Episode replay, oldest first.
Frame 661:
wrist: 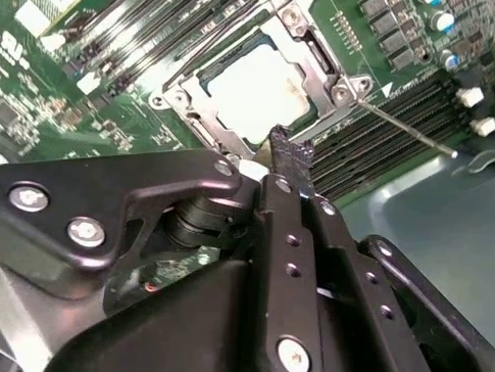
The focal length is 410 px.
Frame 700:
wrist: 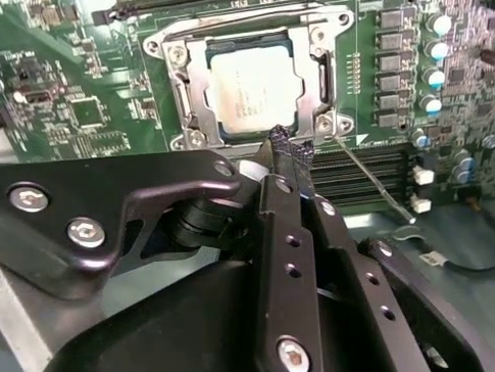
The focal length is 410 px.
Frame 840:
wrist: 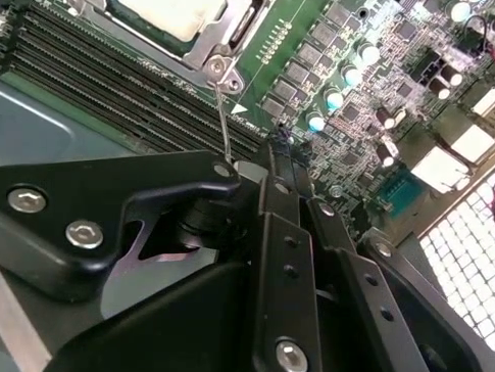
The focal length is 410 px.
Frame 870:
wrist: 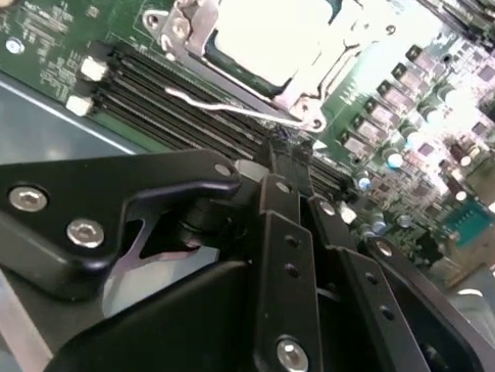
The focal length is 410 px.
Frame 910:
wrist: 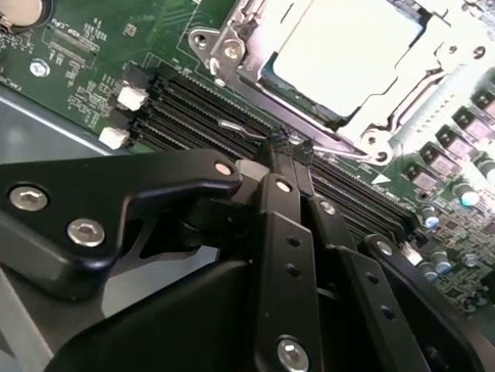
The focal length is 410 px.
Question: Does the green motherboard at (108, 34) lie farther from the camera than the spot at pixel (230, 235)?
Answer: Yes.

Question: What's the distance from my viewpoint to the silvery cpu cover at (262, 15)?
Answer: 14.8 centimetres.

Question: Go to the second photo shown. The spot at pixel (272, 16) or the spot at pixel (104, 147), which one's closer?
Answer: The spot at pixel (272, 16).

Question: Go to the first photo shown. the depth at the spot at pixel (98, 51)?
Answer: 19.8 centimetres.

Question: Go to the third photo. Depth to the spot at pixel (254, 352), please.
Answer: 6.1 centimetres.

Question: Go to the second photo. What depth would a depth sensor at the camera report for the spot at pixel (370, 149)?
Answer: 23.0 centimetres.

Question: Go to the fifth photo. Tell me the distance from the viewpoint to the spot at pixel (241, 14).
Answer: 14.8 centimetres.

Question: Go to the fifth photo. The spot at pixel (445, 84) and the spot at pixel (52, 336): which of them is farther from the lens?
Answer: The spot at pixel (445, 84).

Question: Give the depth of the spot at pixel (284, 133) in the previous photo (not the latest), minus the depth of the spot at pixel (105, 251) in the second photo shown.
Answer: 14.0 centimetres.

